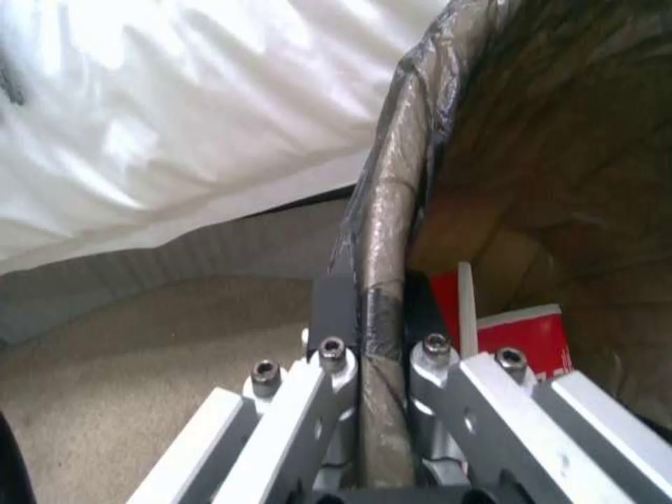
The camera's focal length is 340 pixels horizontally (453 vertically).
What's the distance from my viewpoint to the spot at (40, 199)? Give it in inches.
The camera is 14.9 inches from the spot at (40, 199).

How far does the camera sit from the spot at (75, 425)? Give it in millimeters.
Looks like 623 millimeters.

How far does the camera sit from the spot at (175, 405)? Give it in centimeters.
Roughly 63.6 centimeters from the viewpoint.

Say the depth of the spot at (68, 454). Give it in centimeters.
Roughly 59.7 centimeters.

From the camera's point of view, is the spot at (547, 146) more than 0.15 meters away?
yes

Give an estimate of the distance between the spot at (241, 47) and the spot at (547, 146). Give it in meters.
About 0.266 meters.

